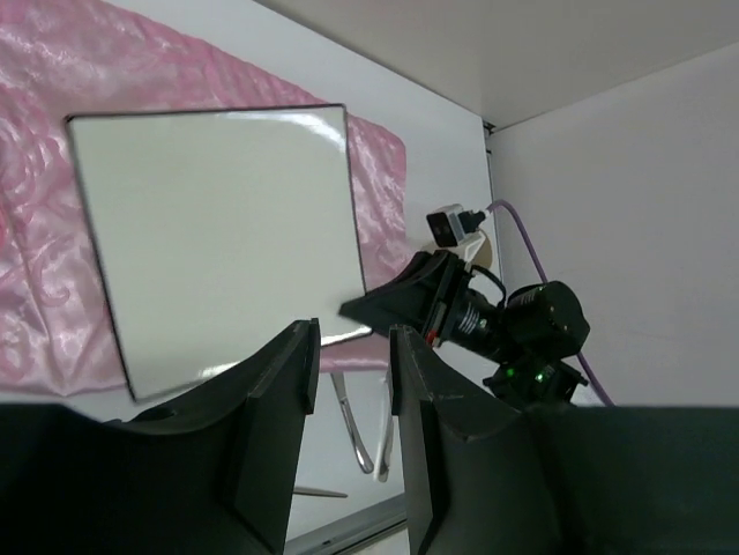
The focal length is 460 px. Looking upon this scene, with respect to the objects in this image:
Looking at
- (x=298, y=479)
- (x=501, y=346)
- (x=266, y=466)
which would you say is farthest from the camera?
(x=298, y=479)

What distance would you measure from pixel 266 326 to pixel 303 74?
1.385ft

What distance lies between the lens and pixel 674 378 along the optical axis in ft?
2.552

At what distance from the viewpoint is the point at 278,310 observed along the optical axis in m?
0.394

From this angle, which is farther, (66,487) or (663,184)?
(663,184)

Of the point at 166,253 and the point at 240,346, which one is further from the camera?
the point at 240,346

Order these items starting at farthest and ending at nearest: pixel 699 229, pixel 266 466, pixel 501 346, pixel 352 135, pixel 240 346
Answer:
pixel 699 229 > pixel 352 135 > pixel 501 346 > pixel 240 346 > pixel 266 466

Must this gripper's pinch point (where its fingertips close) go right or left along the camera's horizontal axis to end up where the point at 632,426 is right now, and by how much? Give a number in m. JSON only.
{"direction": "right", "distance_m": 0.026}

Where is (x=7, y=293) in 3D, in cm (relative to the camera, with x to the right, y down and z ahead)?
(-30.0, 1.0, 37.2)

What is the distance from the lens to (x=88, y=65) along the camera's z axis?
44.4cm

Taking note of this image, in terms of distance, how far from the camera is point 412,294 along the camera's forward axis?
17.40 inches

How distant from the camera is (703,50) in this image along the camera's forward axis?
76.0 cm

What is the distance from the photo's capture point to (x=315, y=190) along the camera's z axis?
0.398 m

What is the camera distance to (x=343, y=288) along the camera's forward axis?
425 mm

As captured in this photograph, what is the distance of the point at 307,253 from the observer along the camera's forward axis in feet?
1.320

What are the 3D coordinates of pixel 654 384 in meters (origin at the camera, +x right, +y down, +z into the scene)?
(0.507, 0.183, 0.800)

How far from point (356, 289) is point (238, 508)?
0.361 metres

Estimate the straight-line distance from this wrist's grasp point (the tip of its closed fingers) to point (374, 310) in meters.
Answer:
0.280

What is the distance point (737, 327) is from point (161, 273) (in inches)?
33.13

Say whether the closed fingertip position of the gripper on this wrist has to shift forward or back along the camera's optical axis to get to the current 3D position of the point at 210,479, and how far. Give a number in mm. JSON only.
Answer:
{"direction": "back", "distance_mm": 89}

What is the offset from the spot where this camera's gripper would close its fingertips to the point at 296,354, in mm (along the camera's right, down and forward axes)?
(-14, 3, -27)

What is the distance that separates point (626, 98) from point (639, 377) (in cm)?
52.4

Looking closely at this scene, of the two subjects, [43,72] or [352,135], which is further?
[352,135]

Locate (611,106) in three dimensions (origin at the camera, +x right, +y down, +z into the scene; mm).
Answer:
(471, -340, 876)

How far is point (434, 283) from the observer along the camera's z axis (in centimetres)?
44.4

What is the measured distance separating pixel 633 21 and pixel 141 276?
77.4 centimetres

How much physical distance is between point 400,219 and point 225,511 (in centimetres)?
68.9
